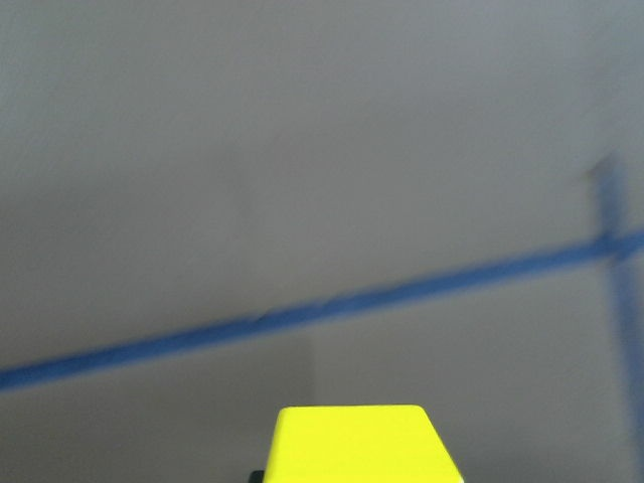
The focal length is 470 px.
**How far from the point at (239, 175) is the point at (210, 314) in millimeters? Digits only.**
60

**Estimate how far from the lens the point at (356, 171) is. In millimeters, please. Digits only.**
196

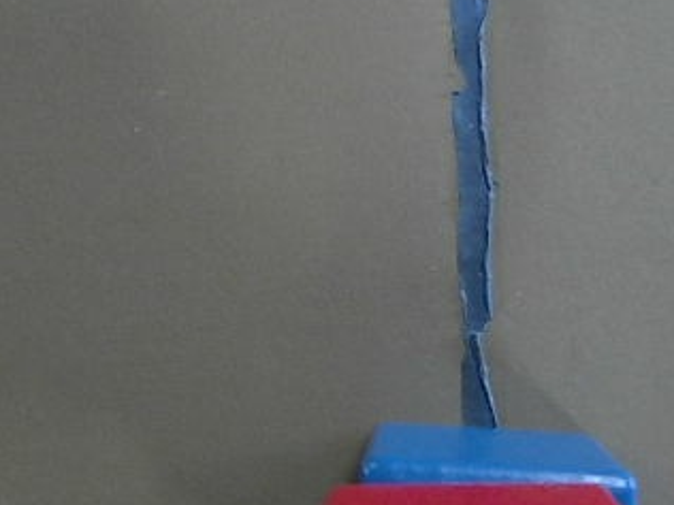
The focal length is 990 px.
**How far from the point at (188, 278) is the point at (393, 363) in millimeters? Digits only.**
53

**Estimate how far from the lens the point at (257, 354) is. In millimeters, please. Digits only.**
238

